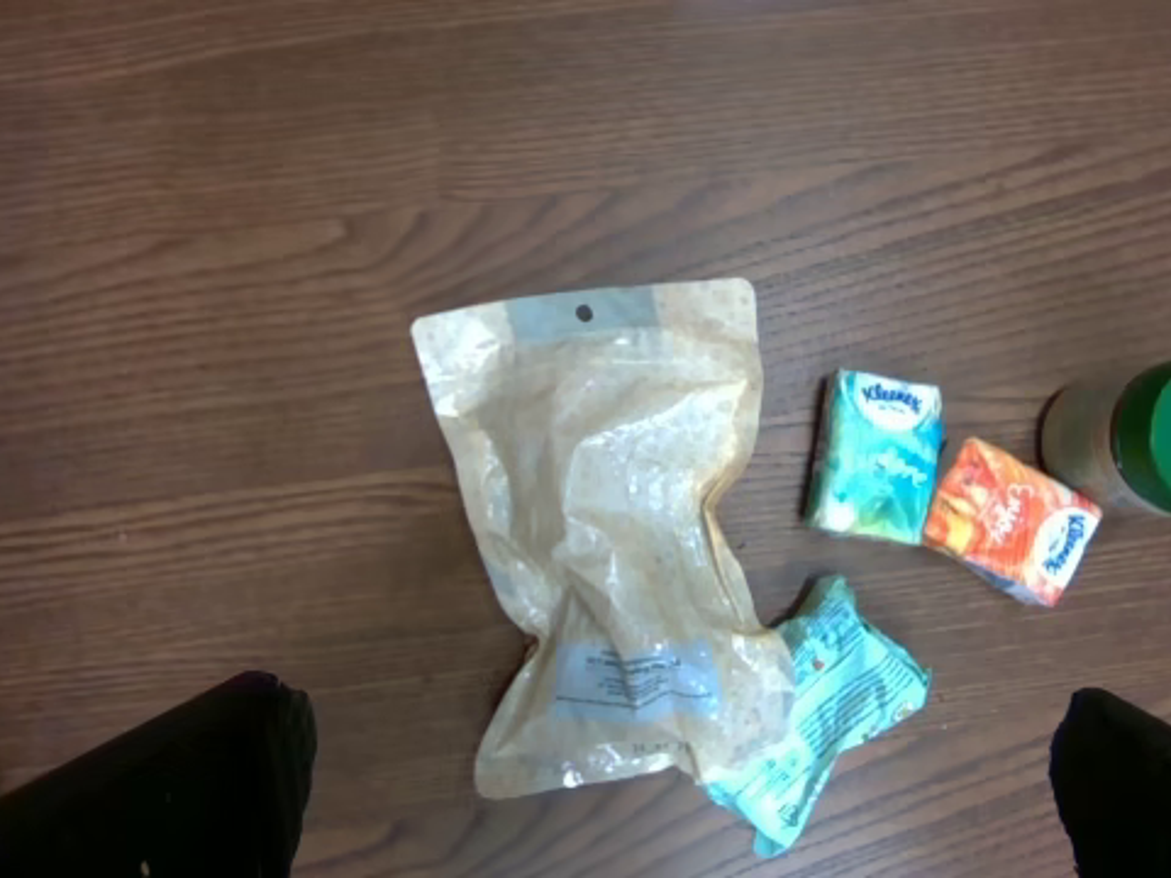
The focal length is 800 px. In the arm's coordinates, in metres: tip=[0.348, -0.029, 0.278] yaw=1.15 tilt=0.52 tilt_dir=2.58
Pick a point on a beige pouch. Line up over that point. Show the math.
Beige pouch: at (613, 562)
Spot straight below the gripper: (626, 556)
Error right in the image ≈ -0.005 m
Error up in the image ≈ -0.002 m
Image right, in the arm's axes = (cos(yaw), sin(yaw)) = (cos(1.15), sin(1.15)) = (0.408, 0.913)
Image up, in the arm's axes = (-sin(yaw), cos(yaw)) = (-0.913, 0.408)
Move = error right · image right + error up · image up = -0.005 · (0.408, 0.913) + (-0.002) · (-0.913, 0.408) = (0.000, -0.005) m
Target = tip + move = (0.348, -0.029) + (0.000, -0.005) = (0.348, -0.034) m
Length of the move = √(0.000² + (-0.005)²) = 0.005 m
Lined up before moving (within 0.02 m)? 0.005 < 0.02, so yes
